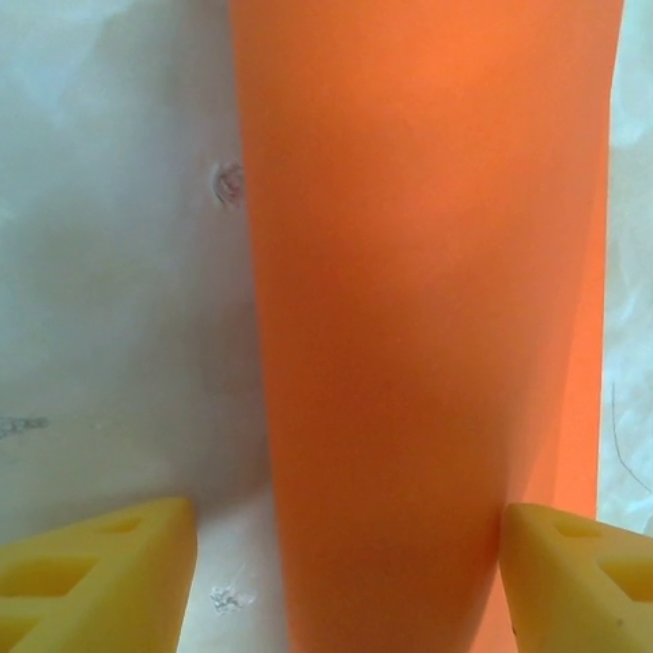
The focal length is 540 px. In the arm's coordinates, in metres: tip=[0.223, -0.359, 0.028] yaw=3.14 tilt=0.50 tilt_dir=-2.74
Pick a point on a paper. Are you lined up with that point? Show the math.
Paper: pixel (422, 312)
Going straight down, the gripper lands at: (349, 526)
Gap right in the picture ≈ 0.006 m
Gap up in the picture ≈ 0.040 m
Picture right, in the arm's axes = (cos(yaw), sin(yaw)) = (cos(3.14), sin(3.14)) = (-1.000, 0.002)
Picture up, in the arm's axes = (-sin(yaw), cos(yaw)) = (-0.002, -1.000)
Move = gap right · picture right + gap up · picture up = 0.006 · (-1.000, 0.002) + 0.040 · (-0.002, -1.000) = (-0.006, -0.040) m
Target = tip + move = (0.223, -0.359) + (-0.006, -0.040) = (0.217, -0.399) m
Length of the move = √((-0.006)² + (-0.040)²) = 0.040 m
Lined up (within 0.02 m)? 0.040 ≥ 0.02, so no
